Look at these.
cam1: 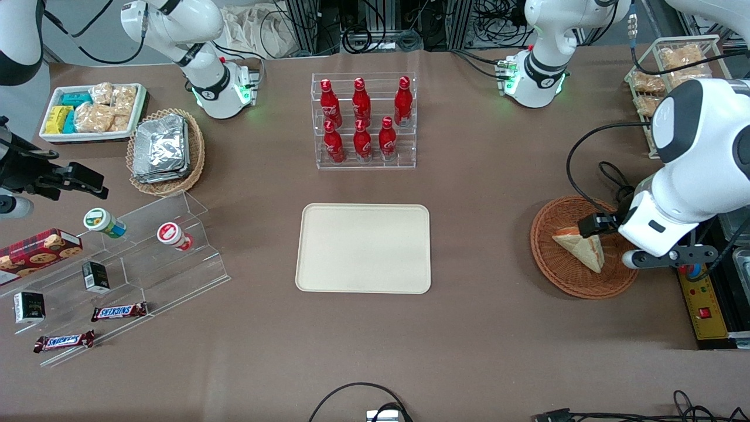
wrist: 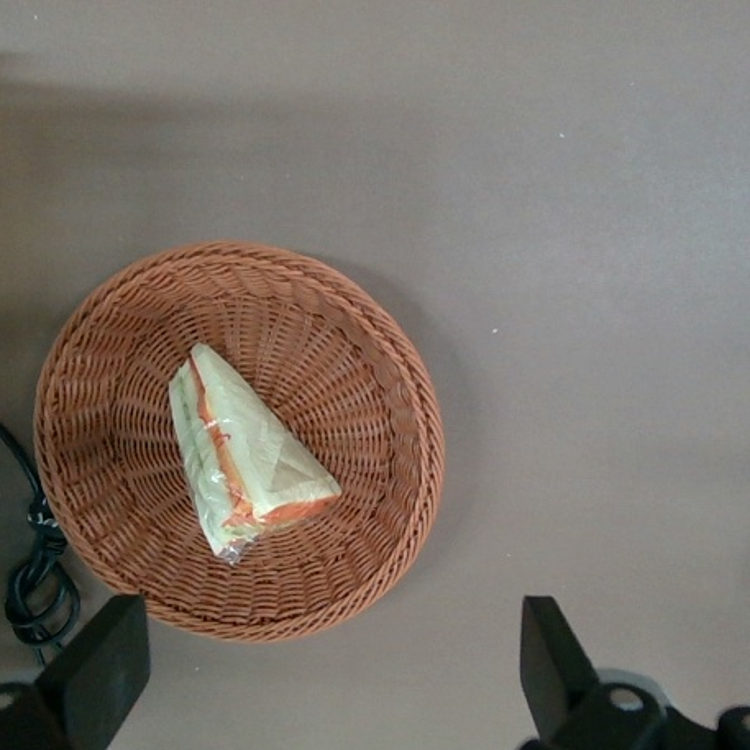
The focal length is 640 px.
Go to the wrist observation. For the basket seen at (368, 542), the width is 11 inches.
